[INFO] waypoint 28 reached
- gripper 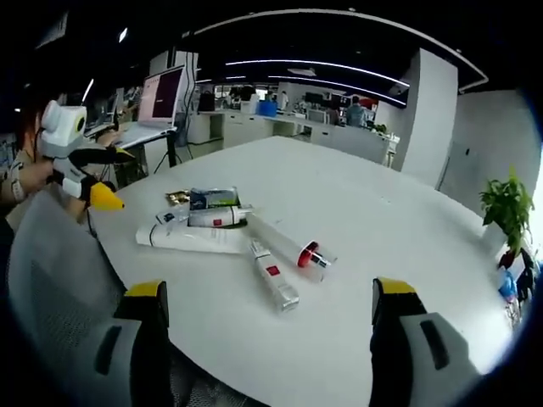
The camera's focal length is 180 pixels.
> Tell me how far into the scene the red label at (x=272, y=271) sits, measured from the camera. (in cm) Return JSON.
{"answer_cm": 22.0}
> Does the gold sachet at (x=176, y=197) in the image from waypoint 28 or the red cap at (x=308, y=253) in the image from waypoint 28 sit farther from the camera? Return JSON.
{"answer": "gold sachet"}
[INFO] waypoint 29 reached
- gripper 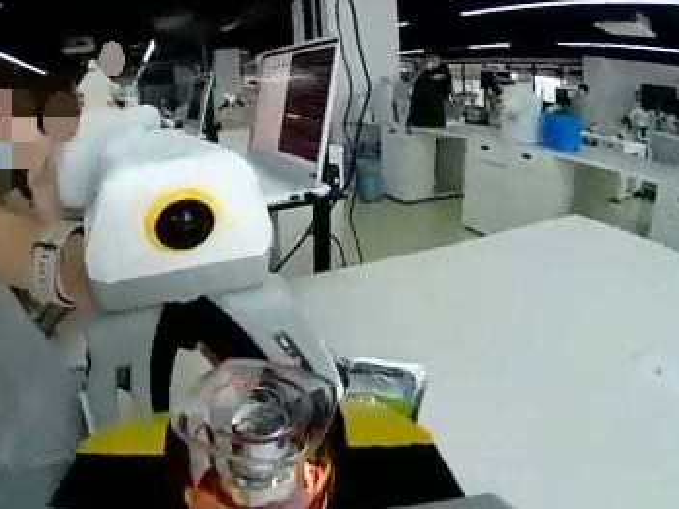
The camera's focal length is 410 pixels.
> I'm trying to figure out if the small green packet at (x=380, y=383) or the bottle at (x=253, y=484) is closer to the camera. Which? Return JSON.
{"answer": "bottle"}
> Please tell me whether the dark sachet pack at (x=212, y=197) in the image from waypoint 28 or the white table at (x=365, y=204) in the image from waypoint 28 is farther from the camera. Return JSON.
{"answer": "white table"}
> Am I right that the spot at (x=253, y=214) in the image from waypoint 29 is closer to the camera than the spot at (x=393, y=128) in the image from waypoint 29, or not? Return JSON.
{"answer": true}
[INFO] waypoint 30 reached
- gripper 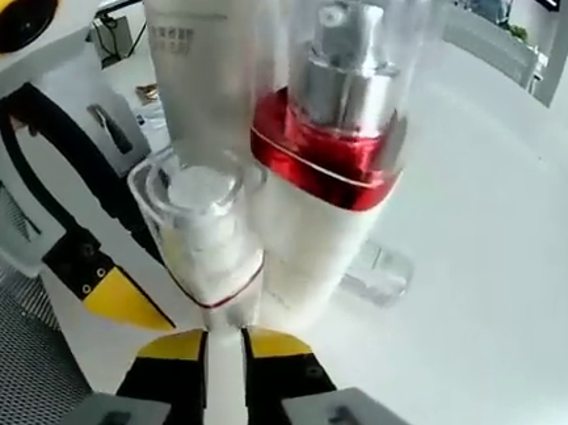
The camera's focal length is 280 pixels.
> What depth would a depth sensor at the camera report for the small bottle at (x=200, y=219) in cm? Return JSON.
{"answer_cm": 6.0}
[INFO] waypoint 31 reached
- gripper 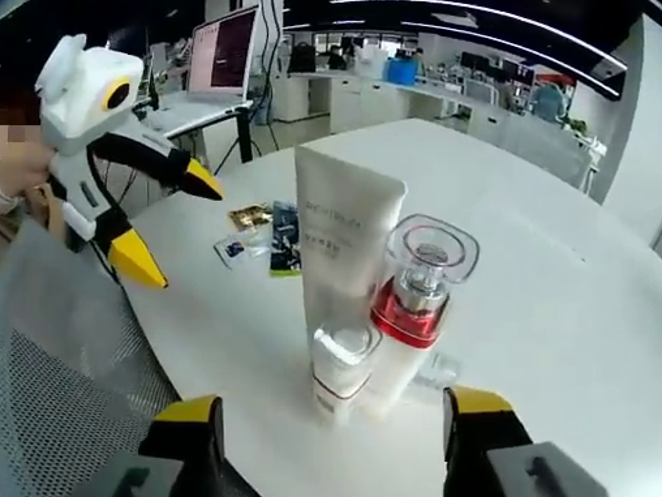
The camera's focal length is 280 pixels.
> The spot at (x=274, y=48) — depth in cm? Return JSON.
{"answer_cm": 285.8}
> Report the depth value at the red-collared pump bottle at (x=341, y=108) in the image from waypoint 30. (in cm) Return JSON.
{"answer_cm": 5.2}
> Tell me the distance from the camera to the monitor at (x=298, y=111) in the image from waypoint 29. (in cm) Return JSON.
{"answer_cm": 66.8}
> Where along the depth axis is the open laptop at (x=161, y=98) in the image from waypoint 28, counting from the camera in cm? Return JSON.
{"answer_cm": 49.5}
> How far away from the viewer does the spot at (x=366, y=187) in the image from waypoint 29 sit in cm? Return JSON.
{"answer_cm": 374.0}
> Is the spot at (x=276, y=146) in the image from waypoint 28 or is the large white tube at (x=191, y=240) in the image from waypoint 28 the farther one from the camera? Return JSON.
{"answer": "spot at (x=276, y=146) in the image from waypoint 28"}
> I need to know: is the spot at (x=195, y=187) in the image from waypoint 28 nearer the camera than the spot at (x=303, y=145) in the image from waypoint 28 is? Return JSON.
{"answer": true}
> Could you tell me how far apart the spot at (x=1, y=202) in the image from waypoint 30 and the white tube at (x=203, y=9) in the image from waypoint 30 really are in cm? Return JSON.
{"answer_cm": 9.2}
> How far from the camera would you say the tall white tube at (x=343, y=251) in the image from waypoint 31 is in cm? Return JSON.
{"answer_cm": 13.4}
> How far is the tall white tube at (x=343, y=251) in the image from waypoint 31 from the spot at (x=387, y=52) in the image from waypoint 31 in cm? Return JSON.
{"answer_cm": 301.4}
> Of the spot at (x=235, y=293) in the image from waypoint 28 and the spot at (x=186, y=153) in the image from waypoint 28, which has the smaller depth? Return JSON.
{"answer": "spot at (x=235, y=293) in the image from waypoint 28"}
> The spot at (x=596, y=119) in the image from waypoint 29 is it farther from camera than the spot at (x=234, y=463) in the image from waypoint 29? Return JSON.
{"answer": true}
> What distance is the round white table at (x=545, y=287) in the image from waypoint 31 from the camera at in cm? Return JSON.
{"answer_cm": 31.4}
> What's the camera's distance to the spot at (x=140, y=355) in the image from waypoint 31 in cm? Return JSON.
{"answer_cm": 22.4}
